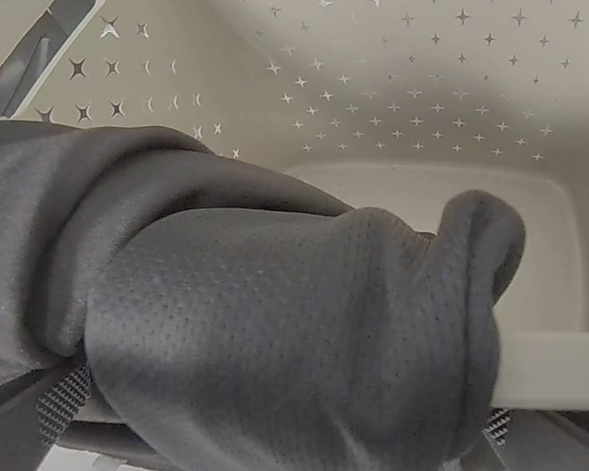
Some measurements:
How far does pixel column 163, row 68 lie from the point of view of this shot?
Approx. 26.6 cm.
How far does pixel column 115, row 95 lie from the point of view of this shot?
Approx. 23.5 cm.
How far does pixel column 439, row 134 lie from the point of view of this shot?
Approx. 35.6 cm.
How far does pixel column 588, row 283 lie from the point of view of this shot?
Approx. 30.5 cm.
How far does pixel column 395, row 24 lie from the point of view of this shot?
Approx. 25.9 cm.
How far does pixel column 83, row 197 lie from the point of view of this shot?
Approx. 7.9 cm.
